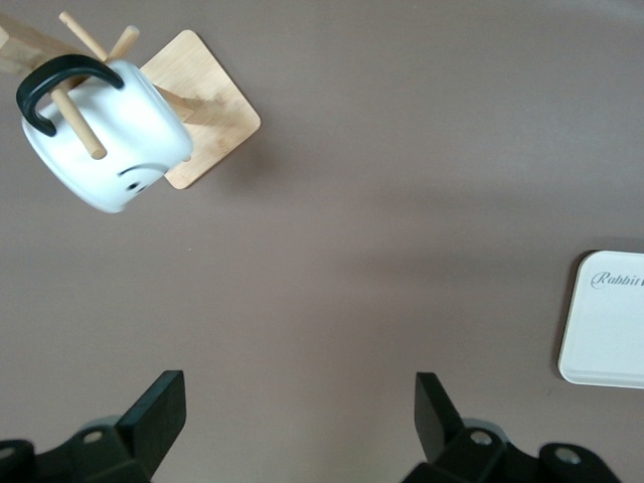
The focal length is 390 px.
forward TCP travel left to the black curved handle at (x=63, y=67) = 10 cm
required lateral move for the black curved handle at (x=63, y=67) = left
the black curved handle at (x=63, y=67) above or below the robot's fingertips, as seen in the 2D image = above
